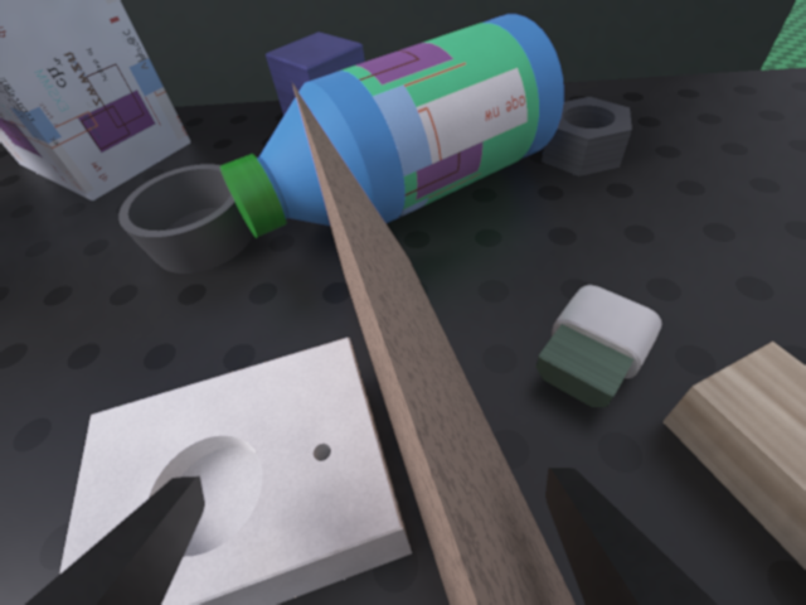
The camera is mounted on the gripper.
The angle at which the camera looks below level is 49°.
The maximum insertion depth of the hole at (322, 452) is 0.9 cm.
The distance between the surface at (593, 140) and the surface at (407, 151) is 9.9 cm.
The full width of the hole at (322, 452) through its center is 0.5 cm.
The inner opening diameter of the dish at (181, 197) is 4.7 cm.
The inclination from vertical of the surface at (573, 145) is 0°.
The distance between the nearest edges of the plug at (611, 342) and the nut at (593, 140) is 9.0 cm.
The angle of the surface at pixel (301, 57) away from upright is 89°.
